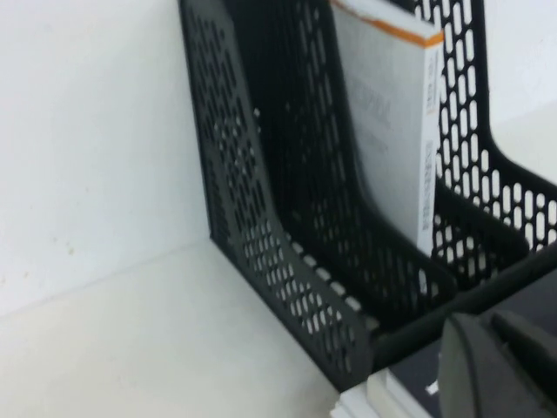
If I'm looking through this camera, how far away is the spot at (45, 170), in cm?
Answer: 44.1
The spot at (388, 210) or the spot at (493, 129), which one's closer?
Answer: spot at (388, 210)
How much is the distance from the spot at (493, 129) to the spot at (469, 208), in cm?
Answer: 26.5
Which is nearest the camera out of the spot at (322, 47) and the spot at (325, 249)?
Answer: spot at (322, 47)
